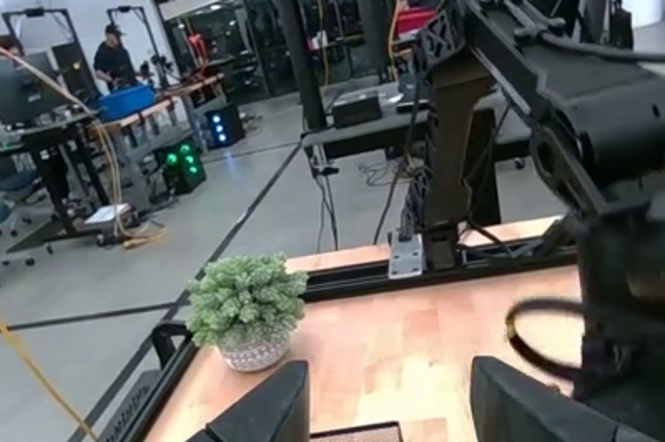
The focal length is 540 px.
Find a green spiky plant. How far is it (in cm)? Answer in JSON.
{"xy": [246, 303], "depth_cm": 63.9}
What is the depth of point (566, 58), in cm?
32.6
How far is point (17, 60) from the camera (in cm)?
393.4
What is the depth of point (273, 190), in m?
4.755
